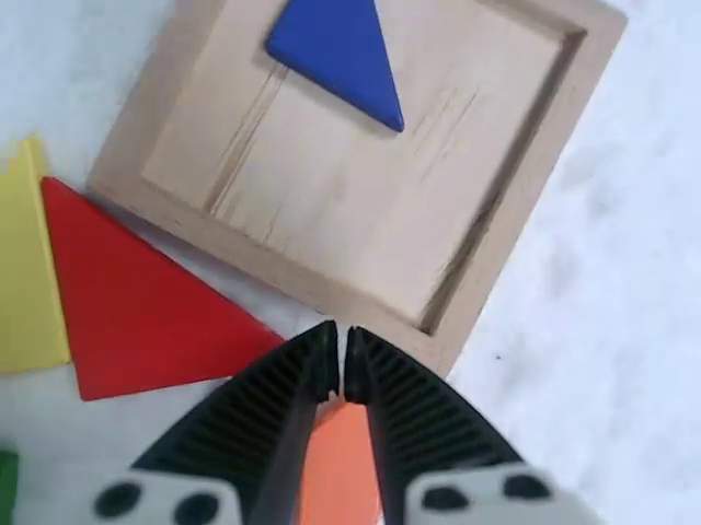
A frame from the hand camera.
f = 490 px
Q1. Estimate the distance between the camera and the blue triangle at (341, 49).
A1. It's 14.9 centimeters away.

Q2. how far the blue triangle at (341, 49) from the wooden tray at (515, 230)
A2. ~7.7 centimeters

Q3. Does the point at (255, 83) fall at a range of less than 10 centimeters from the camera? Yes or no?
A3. No.

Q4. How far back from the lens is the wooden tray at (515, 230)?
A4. 15.5 centimeters or so.

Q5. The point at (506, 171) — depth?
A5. 15.4 centimeters from the camera.

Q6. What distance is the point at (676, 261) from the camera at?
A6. Somewhere near 15.8 centimeters.

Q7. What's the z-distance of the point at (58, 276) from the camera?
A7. Roughly 15.0 centimeters.

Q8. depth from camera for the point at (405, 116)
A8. Looks like 15.2 centimeters.

